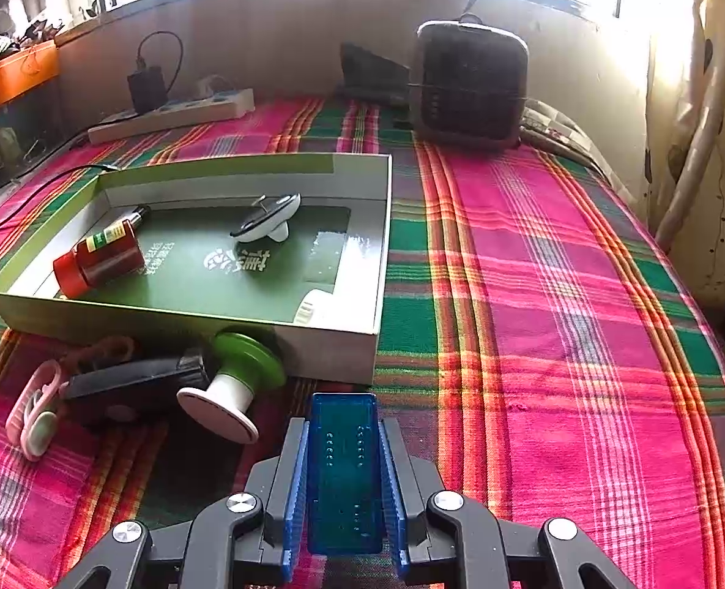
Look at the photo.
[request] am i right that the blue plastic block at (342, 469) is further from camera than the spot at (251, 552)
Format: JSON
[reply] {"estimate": true}
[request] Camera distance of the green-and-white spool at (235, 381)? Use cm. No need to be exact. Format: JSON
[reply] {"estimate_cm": 13}
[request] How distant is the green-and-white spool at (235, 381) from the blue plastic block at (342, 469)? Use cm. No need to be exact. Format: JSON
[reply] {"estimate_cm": 5}
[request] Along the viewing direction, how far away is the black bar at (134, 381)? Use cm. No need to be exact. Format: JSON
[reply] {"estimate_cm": 12}
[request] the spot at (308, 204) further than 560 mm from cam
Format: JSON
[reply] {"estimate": false}
